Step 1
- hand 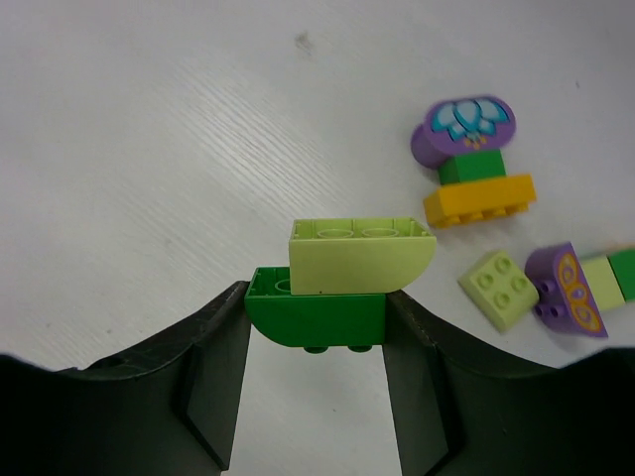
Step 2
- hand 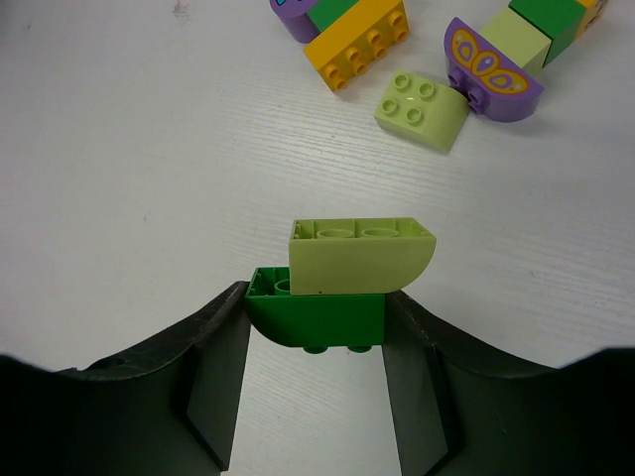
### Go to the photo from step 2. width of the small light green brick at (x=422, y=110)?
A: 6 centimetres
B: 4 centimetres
B

